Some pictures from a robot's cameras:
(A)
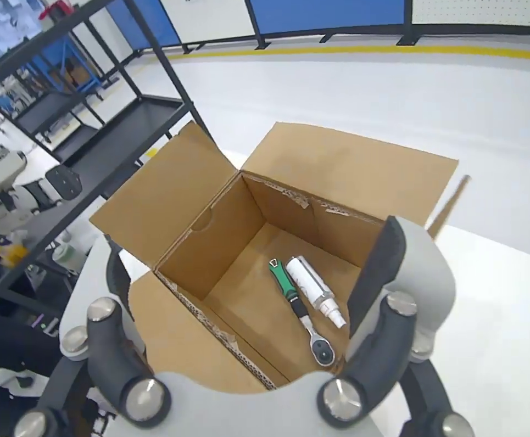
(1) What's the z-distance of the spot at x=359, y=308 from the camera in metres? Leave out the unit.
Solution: 0.088
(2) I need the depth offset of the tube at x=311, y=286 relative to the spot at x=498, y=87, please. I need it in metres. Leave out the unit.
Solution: -1.019
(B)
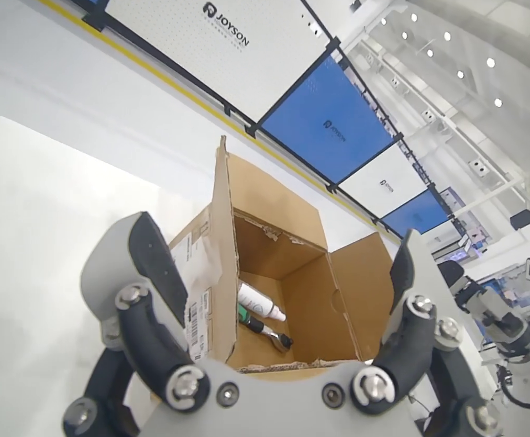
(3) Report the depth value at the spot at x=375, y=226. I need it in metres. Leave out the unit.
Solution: 4.462
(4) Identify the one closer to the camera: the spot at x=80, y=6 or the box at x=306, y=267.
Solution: box at x=306, y=267
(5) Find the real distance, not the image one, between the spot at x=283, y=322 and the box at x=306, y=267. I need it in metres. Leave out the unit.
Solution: 0.137
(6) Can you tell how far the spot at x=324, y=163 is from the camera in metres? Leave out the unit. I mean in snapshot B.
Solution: 3.277
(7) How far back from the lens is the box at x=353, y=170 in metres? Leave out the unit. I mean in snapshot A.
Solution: 0.382
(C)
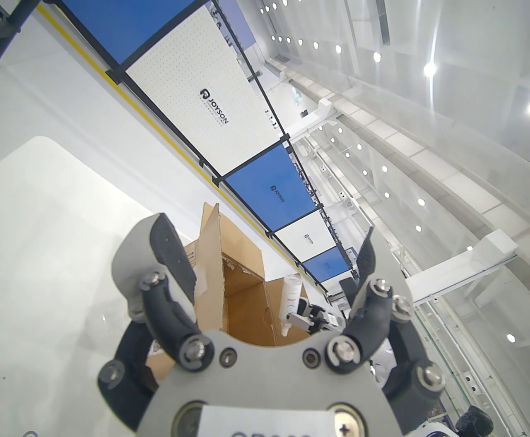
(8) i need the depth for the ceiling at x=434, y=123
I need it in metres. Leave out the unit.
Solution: 4.380
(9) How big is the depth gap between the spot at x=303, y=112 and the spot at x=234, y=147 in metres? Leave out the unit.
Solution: 4.945
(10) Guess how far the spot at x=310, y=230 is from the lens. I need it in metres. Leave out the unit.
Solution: 4.093
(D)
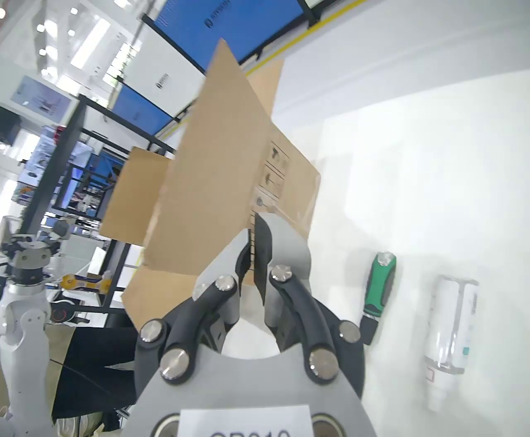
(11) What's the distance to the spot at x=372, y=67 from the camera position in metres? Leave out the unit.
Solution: 1.224
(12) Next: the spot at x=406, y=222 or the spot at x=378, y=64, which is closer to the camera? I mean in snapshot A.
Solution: spot at x=406, y=222
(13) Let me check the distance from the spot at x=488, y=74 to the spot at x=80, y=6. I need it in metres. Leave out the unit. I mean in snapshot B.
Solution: 6.695
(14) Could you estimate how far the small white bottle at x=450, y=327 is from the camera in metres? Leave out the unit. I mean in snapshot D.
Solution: 0.181
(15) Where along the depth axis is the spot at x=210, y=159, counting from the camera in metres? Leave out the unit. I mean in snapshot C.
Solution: 2.614
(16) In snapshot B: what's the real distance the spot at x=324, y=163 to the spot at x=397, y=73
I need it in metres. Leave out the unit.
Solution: 4.845
